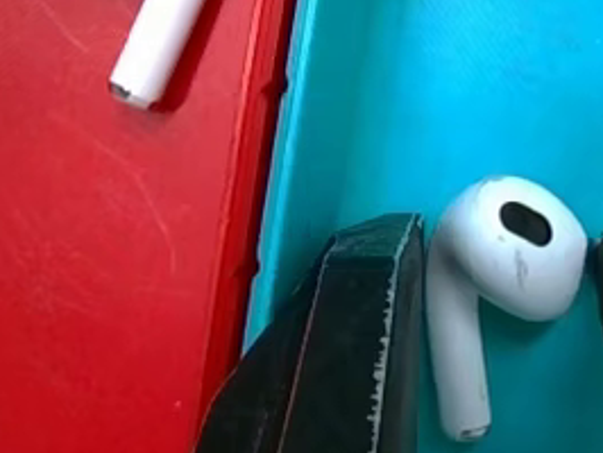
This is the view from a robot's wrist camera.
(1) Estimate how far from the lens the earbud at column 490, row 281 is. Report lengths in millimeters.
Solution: Somewhere near 99 mm.
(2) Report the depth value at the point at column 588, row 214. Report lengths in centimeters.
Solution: The camera is 10.6 cm from the point at column 588, row 214.
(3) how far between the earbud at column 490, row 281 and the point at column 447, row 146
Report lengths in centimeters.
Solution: Roughly 1.9 cm in a straight line.
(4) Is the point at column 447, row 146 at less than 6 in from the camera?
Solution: Yes.
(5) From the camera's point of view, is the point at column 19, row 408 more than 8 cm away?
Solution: Yes.
